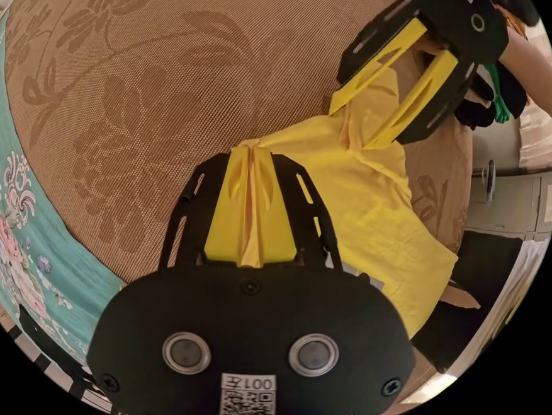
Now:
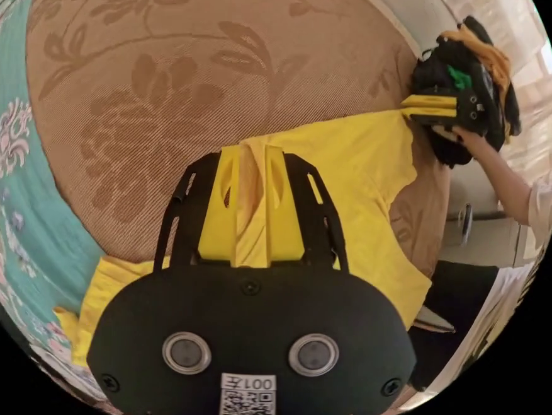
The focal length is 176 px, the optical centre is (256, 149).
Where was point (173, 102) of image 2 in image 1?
[148, 121]
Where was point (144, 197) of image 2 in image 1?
[143, 226]
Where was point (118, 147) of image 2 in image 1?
[107, 181]
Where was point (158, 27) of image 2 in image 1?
[119, 41]
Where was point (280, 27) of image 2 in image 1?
[256, 2]
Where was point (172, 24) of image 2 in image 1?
[133, 33]
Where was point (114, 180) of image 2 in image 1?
[112, 214]
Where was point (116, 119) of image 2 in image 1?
[99, 153]
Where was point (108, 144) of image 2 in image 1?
[98, 180]
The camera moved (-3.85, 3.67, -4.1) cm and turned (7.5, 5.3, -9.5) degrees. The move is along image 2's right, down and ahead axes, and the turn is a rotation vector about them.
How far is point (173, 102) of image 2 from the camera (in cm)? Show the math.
Match in image 1: (148, 121)
Lens distortion: too large to triangulate
Estimated depth ≈ 25.9 cm
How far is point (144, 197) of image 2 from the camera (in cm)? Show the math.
Match in image 1: (143, 226)
Lens distortion: too large to triangulate
Estimated depth ≈ 22.3 cm
